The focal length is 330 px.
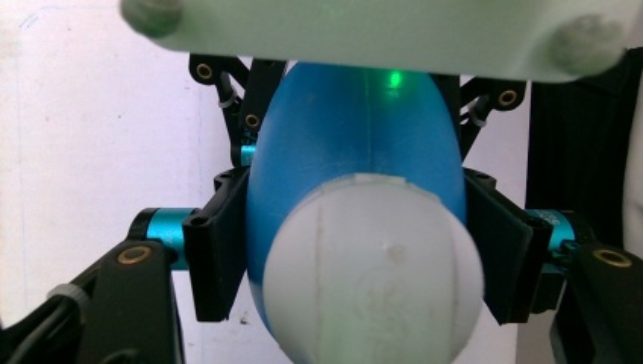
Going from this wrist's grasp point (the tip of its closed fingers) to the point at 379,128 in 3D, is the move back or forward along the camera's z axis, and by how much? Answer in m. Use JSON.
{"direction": "back", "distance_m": 0.038}

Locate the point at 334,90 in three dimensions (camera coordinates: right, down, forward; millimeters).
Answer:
(3, -22, 78)

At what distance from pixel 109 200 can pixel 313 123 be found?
310mm

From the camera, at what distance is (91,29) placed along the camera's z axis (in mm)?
305

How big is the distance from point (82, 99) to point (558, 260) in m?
0.377

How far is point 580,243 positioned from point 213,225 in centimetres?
8.4

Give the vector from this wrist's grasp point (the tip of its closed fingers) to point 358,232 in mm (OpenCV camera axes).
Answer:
(-3, 1, -56)

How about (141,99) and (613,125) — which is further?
(613,125)

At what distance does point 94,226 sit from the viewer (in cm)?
31.4

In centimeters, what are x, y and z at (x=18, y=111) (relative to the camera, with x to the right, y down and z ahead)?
(-28.8, -6.7, 31.1)

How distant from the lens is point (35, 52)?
30.8cm

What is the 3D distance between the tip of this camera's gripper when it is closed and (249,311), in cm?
24.4

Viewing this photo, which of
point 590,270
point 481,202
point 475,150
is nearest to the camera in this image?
point 590,270

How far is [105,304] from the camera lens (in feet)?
0.187

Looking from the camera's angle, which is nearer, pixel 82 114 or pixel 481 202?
pixel 481 202

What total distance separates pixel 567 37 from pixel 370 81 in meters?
0.038

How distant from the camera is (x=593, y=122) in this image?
39.3cm

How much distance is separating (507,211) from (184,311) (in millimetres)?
317

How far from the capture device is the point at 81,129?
0.310 m

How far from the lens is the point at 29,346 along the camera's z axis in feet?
0.179

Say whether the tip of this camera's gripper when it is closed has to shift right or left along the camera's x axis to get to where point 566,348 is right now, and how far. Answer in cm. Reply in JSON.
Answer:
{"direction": "right", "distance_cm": 4.0}

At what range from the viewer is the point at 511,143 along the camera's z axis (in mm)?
295

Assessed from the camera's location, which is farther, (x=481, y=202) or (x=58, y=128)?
(x=58, y=128)

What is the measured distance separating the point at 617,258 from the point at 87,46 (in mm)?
395

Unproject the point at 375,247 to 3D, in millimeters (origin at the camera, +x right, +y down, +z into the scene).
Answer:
(9, 11, 56)

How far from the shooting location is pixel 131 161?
30.9 cm

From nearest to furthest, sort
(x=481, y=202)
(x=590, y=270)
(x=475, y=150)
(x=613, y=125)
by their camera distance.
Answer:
(x=590, y=270) < (x=481, y=202) < (x=475, y=150) < (x=613, y=125)
